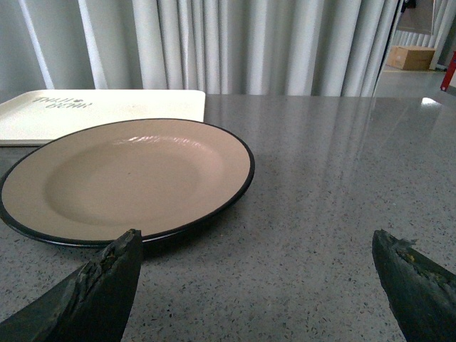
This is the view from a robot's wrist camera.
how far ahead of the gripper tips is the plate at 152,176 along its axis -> Around 7.6 inches.
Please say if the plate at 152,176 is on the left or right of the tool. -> Left.
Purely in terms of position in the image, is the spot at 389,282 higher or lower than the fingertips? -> Lower.
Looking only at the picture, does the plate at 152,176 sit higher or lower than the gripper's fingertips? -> Higher.
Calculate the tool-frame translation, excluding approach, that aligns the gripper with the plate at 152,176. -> Left: 3.6 inches; down: 3.5 inches.
